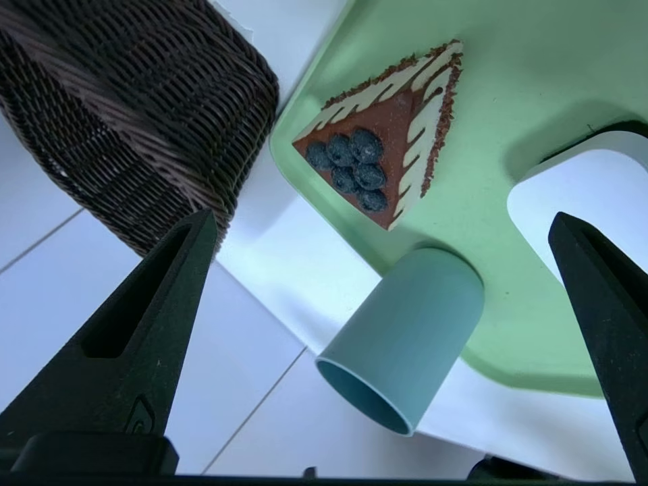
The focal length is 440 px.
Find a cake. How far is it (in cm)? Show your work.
Location: (371, 140)
Endpoints: (336, 191), (461, 55)
Size in pixels = √((461 − 336)² + (191 − 55)²) = 185 px
Real size ≈ 8.3 cm
Depth = focal length × real size / size in pixels = 440 × 8.3 / 185 = 19.7 cm
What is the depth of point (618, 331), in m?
0.085
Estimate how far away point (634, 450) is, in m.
0.080
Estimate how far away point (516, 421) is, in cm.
41.3
